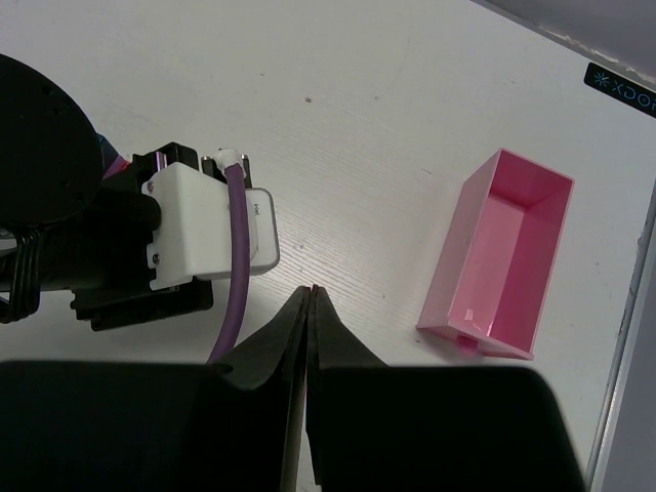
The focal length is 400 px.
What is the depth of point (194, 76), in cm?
41.1
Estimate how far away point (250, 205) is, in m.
0.19
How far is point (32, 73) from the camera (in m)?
0.13
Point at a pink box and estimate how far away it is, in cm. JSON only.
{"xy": [490, 281], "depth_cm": 39.7}
